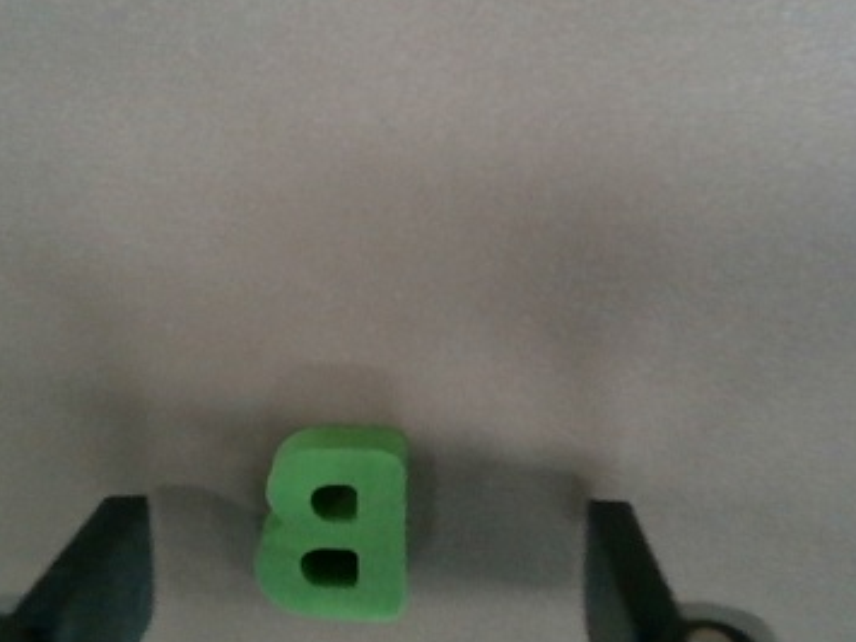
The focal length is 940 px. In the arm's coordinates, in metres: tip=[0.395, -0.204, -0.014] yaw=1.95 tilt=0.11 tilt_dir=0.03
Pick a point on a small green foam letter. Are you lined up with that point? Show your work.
Small green foam letter: pixel (333, 537)
Going straight down, the gripper lands at: (366, 569)
Offset right in the image ≈ -0.003 m
Offset up in the image ≈ 0.014 m
Image right, in the arm's axes = (cos(yaw), sin(yaw)) = (cos(1.95), sin(1.95)) = (-0.370, 0.929)
Image up, in the arm's axes = (-sin(yaw), cos(yaw)) = (-0.929, -0.370)
Move = offset right × image right + offset up × image up = -0.003 × (-0.370, 0.929) + 0.014 × (-0.929, -0.370) = (-0.012, -0.008) m
Goal = tip + move = (0.395, -0.204) + (-0.012, -0.008) = (0.383, -0.212) m
Length of the move = √((-0.012)² + (-0.008)²) = 0.014 m
Lined up (within 0.02 m)? 0.014 < 0.02, so yes
